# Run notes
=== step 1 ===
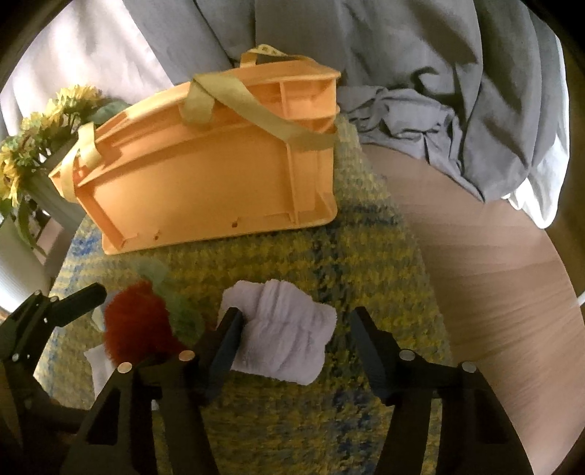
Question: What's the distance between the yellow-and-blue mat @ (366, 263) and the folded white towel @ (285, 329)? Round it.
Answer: About 10cm

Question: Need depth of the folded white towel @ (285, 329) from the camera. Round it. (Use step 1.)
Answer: About 11cm

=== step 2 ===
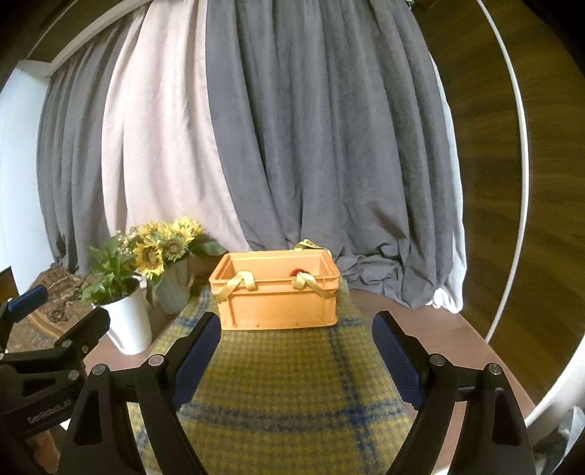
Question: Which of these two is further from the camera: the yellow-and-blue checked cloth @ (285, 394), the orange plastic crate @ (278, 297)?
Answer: The orange plastic crate

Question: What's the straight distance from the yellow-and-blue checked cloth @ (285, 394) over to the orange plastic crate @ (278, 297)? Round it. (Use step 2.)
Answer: About 22cm

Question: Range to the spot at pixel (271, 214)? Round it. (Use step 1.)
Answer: About 21cm

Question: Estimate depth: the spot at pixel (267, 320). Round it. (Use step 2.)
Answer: About 52cm

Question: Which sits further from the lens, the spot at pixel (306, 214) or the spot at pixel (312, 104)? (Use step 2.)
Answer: The spot at pixel (306, 214)

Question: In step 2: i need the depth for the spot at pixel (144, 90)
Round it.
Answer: About 47cm

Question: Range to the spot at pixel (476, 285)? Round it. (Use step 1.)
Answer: About 17cm

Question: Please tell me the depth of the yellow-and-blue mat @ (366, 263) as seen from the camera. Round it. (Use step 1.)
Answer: About 19cm

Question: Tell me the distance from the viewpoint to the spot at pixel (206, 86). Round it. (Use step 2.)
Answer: About 54cm

